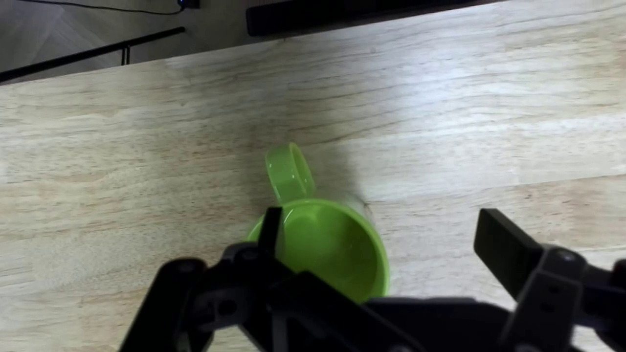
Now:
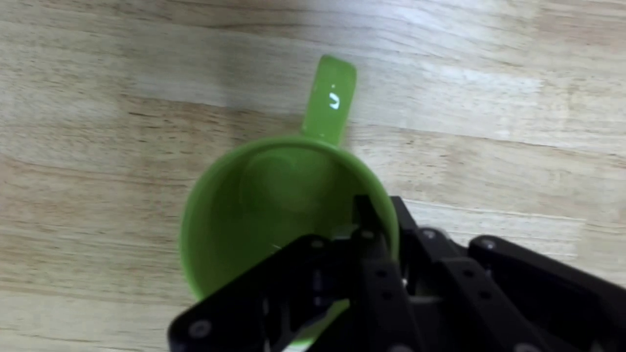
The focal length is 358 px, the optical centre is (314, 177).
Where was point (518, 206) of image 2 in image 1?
out of view
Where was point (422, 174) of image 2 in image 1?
[550, 223]
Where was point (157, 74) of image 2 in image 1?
hidden
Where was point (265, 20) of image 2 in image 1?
[370, 125]
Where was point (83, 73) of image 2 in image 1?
[231, 203]
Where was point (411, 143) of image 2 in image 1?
[529, 197]
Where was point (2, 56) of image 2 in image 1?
[169, 205]
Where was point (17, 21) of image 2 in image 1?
[178, 175]
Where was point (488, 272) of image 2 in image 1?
on the gripper
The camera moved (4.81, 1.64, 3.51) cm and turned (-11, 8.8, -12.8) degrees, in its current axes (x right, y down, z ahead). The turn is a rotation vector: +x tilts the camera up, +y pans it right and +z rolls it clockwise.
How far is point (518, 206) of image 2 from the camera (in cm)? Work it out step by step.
In image 1: out of view, so can't triangulate
Depth: about 27.0 cm
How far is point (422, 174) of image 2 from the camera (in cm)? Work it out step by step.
In image 1: (550, 223)
Lens distortion: small
With the camera's turn undone = (550, 223) rotated by (11, -8.8, 12.8) degrees = (468, 194)
Shift in x = 468 - 422 = 46 px
Pixels from centre = 468 - 314 = 154 px
Depth = (focal length * move right - pixels from centre * move ahead) / shift = (358 * 4.81 - 154 * 3.51) / 46 = (1721.98 - 540.54) / 46 = 1181.44 / 46 = 25.7 cm
